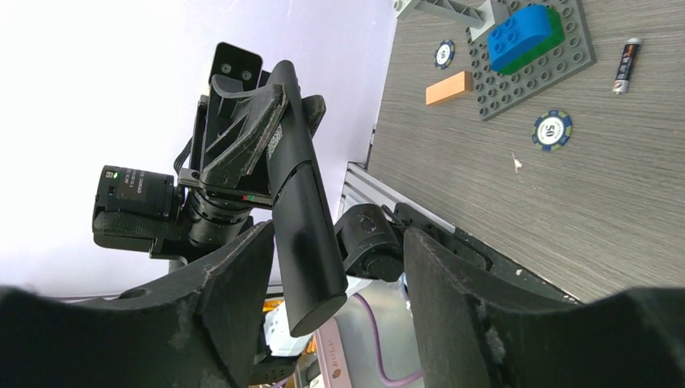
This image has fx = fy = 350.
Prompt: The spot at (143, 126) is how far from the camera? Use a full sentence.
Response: From the lens, the spot at (143, 126) is about 22 inches away.

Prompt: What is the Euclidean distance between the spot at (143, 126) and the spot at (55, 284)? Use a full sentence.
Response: Between the spot at (143, 126) and the spot at (55, 284), the distance is 13 inches.

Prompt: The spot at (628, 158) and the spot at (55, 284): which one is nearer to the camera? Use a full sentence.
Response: In this photo, of the spot at (628, 158) and the spot at (55, 284), the one closer to the camera is the spot at (628, 158).

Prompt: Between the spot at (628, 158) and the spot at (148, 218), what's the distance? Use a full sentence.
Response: The 3D distance between the spot at (628, 158) and the spot at (148, 218) comes to 15 inches.

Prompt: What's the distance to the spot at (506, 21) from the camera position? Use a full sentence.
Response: Seen from the camera, the spot at (506, 21) lies at a depth of 13 inches.

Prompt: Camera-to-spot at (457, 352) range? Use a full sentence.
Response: The spot at (457, 352) is at a depth of 3 inches.

